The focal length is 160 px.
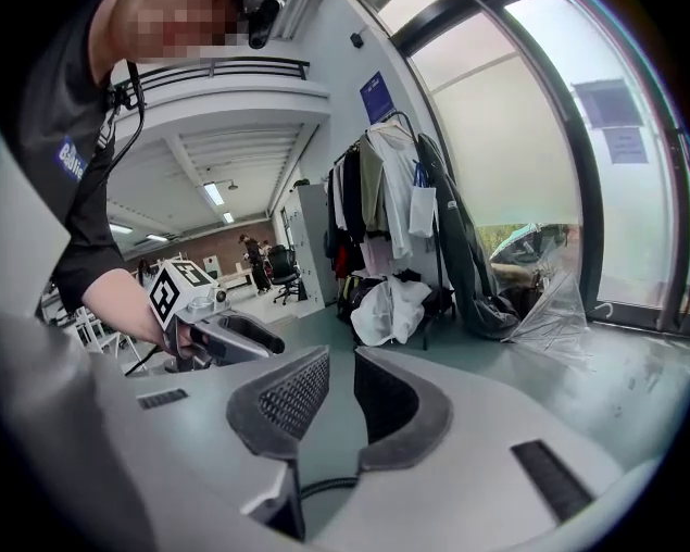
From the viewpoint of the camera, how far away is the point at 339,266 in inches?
69.50

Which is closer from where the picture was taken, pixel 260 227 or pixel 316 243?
pixel 316 243

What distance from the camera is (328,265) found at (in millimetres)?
2297

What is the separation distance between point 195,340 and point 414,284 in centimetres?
118.6

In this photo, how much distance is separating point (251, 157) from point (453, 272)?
356.3 centimetres

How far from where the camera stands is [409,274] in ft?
4.672

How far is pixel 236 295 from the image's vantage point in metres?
4.719

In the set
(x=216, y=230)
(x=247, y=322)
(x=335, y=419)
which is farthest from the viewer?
(x=216, y=230)

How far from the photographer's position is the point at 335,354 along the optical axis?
42.24 inches

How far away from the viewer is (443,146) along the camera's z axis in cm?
99.0

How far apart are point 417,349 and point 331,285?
1.582 m

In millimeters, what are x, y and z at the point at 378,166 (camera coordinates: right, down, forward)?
(188, -596, 787)

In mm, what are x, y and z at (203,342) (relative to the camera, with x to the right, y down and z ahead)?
(-170, 83, 154)

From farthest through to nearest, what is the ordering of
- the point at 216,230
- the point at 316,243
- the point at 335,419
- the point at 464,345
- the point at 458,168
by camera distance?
the point at 216,230 > the point at 316,243 > the point at 458,168 > the point at 464,345 > the point at 335,419

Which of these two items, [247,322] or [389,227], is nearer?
[247,322]

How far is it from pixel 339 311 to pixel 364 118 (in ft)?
6.044

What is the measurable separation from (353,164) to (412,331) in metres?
1.224

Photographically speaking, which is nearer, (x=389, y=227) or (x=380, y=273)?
(x=389, y=227)

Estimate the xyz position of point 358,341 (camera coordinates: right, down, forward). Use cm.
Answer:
(9.6, 48.2, 116.0)

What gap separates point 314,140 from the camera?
2.034 m

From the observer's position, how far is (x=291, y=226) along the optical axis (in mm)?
2587

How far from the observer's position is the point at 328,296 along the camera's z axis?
235.1 cm

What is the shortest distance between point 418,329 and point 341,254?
976 mm
